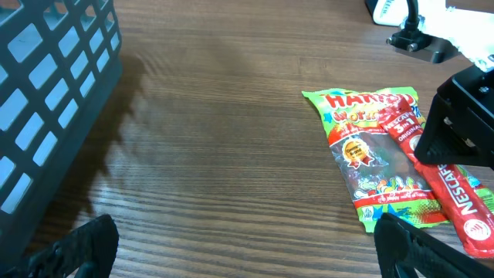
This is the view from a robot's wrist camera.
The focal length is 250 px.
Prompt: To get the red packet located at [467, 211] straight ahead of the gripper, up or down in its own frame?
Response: It's down in the gripper's frame.

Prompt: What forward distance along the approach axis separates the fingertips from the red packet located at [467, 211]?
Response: Still 3.3 inches.

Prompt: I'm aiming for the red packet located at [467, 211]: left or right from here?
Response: Right, that's it.

